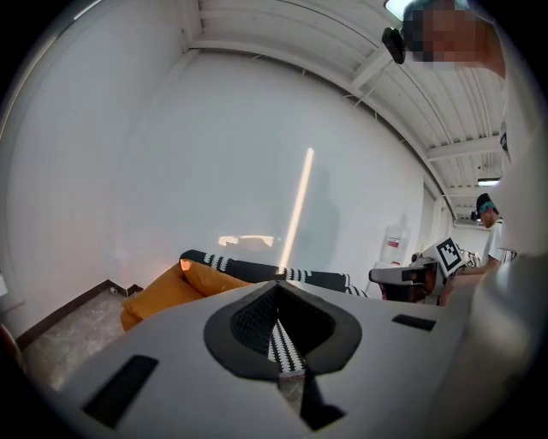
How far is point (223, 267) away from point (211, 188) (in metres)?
0.604

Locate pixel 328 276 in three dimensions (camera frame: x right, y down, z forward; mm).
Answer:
(500, 545, 1102)

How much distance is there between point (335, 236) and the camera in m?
1.140

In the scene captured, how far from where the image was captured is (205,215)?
0.922 meters

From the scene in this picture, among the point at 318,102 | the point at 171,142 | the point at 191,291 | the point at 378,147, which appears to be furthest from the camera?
the point at 378,147

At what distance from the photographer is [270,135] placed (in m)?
0.964

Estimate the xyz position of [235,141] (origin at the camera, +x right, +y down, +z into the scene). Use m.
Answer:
(-0.308, -0.613, 0.915)

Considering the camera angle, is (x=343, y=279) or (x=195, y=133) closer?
(x=195, y=133)

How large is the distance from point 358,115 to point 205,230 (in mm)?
2015

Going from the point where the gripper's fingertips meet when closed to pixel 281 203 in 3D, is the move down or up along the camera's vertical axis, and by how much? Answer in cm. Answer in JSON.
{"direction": "up", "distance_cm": 17.1}

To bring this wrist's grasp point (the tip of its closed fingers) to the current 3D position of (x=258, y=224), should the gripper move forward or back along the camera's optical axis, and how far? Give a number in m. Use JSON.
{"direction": "forward", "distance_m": 0.893}

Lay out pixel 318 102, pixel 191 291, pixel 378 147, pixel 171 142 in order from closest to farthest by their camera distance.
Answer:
pixel 191 291
pixel 171 142
pixel 318 102
pixel 378 147

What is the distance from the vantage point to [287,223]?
104.6cm

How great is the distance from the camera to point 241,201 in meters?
0.967

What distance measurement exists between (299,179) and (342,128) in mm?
792

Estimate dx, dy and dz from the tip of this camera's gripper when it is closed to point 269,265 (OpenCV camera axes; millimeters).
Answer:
(-54, 337, 925)

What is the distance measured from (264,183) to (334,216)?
69.3cm

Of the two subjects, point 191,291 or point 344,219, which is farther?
point 344,219

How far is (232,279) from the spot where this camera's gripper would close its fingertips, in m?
0.628

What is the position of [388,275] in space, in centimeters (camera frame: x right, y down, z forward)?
(20.4, 10.3, 17.7)

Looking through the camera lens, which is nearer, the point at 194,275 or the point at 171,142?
the point at 194,275

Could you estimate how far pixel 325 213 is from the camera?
3.628 feet

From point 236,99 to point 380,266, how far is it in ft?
7.415

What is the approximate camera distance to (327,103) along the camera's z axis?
104.3 centimetres

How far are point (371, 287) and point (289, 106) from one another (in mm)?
2122

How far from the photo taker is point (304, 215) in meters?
1.068

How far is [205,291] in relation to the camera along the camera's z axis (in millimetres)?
577
